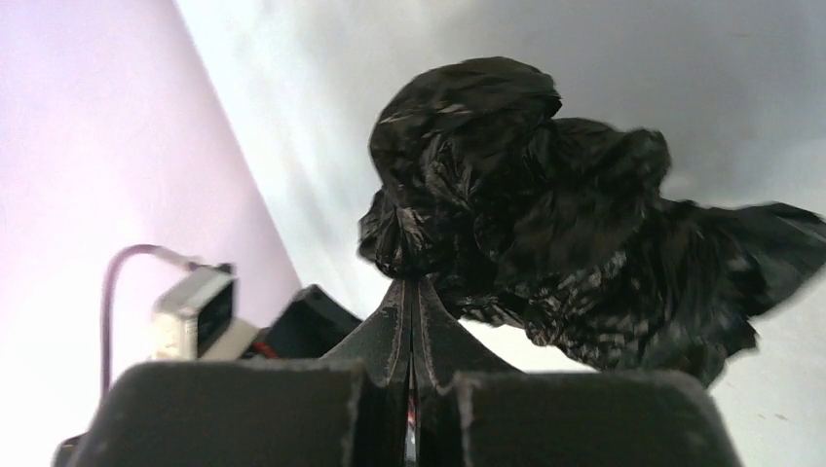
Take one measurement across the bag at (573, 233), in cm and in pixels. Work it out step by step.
Real size ≈ 13.5 cm
Edges: (373, 129), (751, 325)
Apparent size = √((751 − 373)² + (325 − 129)²) = 426 px
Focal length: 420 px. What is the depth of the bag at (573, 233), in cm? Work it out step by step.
Depth = focal length × real size / apparent size = 420 × 13.5 / 426 = 13.3 cm
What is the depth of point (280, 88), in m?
0.522
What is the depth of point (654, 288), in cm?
13.2
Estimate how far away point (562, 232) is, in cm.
12.7
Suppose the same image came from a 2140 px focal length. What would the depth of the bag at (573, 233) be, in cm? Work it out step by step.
Depth = focal length × real size / apparent size = 2140 × 13.5 / 426 = 67.8 cm
